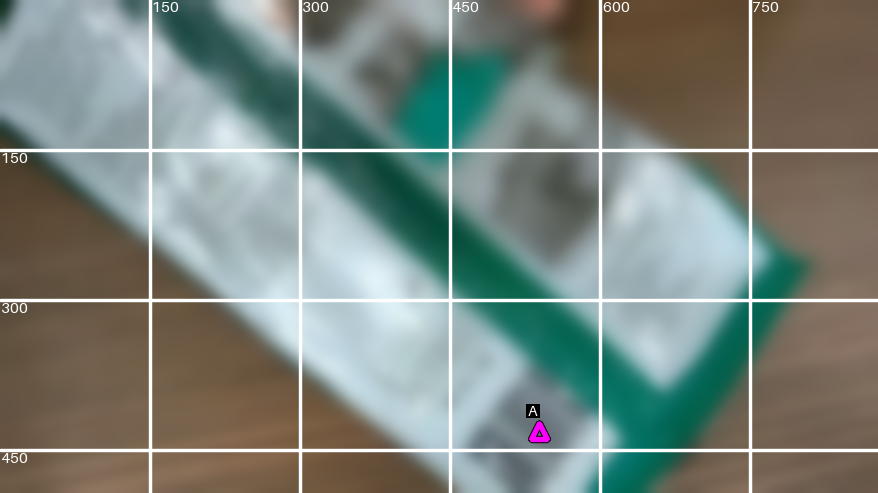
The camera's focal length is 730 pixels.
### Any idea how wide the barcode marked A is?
About 3.4 cm.

